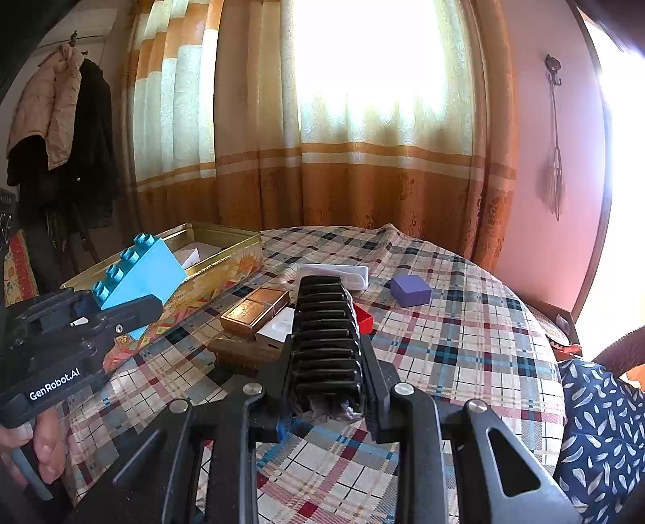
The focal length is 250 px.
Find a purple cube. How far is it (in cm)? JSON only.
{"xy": [410, 290], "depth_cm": 26.5}
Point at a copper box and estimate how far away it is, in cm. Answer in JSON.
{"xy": [256, 310], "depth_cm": 24.1}
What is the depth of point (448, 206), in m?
0.617
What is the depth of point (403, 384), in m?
0.078
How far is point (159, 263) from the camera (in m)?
0.139
